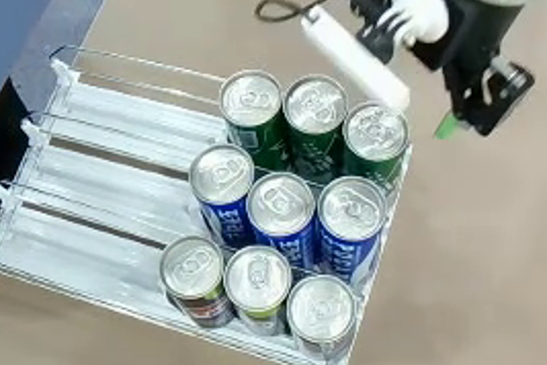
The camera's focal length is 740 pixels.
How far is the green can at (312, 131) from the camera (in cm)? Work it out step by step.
Actual size ≈ 4.0 cm
Edges: (289, 131), (341, 131)
Apparent size = 341 − 289 = 52 px
Distance = focal length × actual size / apparent size = 740 × 4.0 / 52 = 56.9 cm
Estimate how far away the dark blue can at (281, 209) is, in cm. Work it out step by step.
Actual size ≈ 6.3 cm
Edges: (280, 173), (283, 255)
Apparent size = √((283 − 280)² + (255 − 173)²) = 82 px
Distance = focal length × actual size / apparent size = 740 × 6.3 / 82 = 56.9 cm
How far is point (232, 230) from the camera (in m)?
0.597
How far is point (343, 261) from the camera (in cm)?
58.6
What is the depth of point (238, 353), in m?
0.671
